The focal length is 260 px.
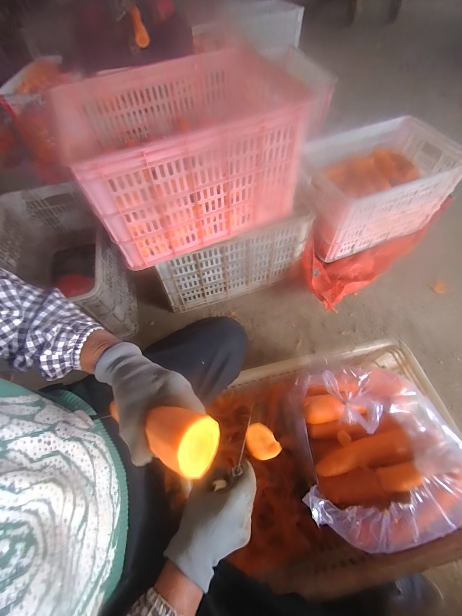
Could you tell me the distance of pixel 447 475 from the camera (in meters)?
0.321

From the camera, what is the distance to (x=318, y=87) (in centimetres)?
110.4

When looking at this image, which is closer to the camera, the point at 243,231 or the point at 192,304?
the point at 243,231

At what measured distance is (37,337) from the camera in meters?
0.280

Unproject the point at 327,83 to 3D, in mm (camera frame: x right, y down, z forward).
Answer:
(416, -969, 1103)

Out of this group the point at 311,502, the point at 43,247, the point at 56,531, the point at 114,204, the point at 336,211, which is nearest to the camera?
the point at 56,531

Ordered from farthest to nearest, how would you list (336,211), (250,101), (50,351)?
(336,211) > (250,101) > (50,351)

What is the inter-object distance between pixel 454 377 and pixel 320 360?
526 mm

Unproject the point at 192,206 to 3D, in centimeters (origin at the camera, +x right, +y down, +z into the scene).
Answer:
(-8.5, -22.3, 56.4)

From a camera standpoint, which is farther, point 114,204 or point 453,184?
point 453,184

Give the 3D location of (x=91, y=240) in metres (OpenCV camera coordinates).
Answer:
(-0.544, -0.263, 0.997)

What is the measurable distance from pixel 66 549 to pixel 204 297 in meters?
0.699

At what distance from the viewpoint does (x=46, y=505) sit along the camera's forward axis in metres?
0.208

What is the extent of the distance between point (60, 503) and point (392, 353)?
0.613 meters

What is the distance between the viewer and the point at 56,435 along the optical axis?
0.795 feet

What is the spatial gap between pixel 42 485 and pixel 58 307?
0.183m

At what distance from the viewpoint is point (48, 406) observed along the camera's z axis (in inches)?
10.06

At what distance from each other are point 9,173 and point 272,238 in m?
1.395

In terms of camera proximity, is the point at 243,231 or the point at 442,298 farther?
the point at 442,298

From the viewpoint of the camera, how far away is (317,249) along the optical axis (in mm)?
934

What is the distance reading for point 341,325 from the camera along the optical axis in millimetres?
846

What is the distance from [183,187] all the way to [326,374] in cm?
46.5

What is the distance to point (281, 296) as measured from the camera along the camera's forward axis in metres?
0.911
